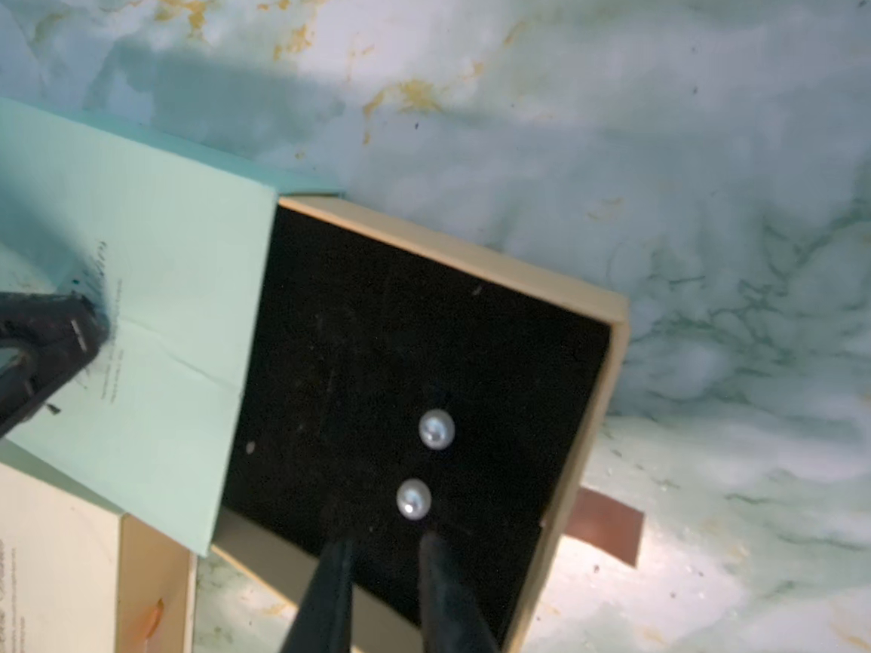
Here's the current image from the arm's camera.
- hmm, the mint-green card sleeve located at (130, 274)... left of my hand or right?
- left
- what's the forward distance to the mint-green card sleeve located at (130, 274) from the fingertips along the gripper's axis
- 0.054 m
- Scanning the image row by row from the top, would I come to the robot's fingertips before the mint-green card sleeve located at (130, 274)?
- no
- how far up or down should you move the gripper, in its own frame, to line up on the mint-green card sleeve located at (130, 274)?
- up 0.031 m
